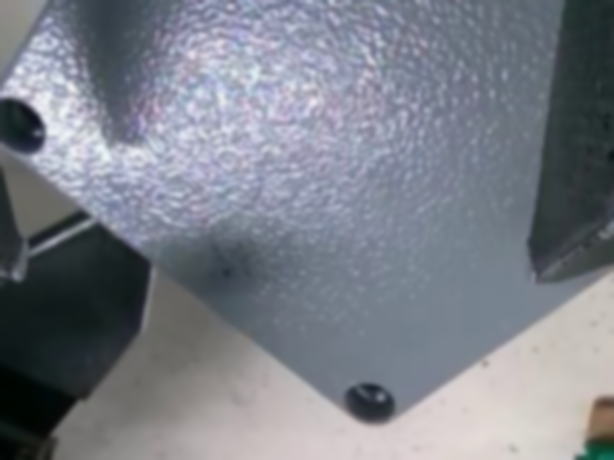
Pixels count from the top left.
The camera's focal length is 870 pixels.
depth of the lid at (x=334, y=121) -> Approx. 10.7 cm.
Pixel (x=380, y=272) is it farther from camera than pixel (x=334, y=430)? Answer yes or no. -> No.
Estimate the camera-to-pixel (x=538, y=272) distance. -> Approx. 10.3 cm.
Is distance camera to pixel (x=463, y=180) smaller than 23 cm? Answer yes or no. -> Yes.
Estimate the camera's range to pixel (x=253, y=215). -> Approx. 11.7 cm.
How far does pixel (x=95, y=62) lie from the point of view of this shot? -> Approx. 11.2 cm.
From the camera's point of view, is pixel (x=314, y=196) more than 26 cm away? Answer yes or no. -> No.
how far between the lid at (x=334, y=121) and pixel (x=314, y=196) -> Approx. 1.1 cm.
